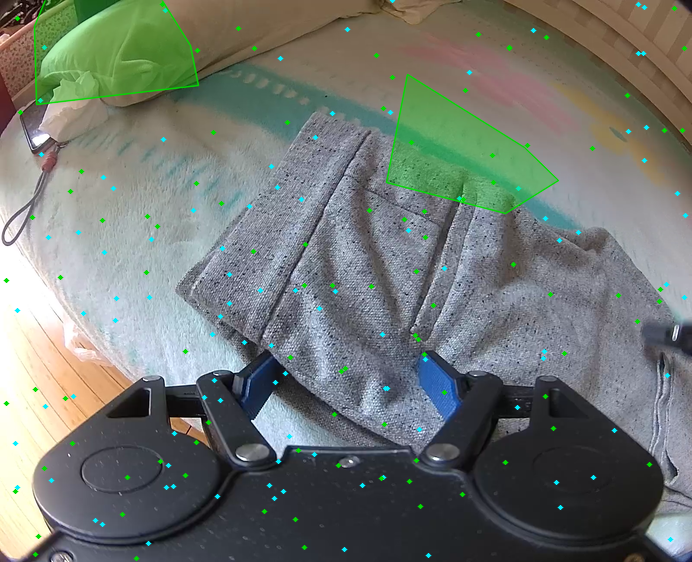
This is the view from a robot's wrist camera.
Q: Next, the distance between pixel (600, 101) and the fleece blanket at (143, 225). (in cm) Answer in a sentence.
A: In the real scene, pixel (600, 101) and the fleece blanket at (143, 225) are separated by 91.1 centimetres, point to point.
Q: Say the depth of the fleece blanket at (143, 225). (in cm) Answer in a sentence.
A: The depth at the fleece blanket at (143, 225) is 18.0 centimetres.
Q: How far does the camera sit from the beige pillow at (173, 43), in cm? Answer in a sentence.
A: The depth of the beige pillow at (173, 43) is 19.3 centimetres.
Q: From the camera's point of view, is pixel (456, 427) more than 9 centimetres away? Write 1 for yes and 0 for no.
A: 0
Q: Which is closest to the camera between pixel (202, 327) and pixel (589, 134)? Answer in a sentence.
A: In the depth comparison of pixel (202, 327) and pixel (589, 134), the closer one is pixel (202, 327).
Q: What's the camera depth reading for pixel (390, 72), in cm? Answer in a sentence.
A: In this image, the depth of pixel (390, 72) is roughly 32.9 centimetres.
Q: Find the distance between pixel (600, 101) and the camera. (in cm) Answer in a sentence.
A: Pixel (600, 101) sits 51.8 centimetres from the camera.
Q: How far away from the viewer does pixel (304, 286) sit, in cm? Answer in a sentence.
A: Pixel (304, 286) has a depth from the camera of 15.0 centimetres.
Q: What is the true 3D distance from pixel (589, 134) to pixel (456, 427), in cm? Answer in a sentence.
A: As the crow flies, pixel (589, 134) to pixel (456, 427) is 56.8 centimetres.
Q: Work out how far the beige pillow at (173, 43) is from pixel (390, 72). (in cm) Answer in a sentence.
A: The beige pillow at (173, 43) and pixel (390, 72) are 24.8 centimetres apart.
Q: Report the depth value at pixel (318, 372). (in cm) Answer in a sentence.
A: The distance from the camera to pixel (318, 372) is 14.1 centimetres.
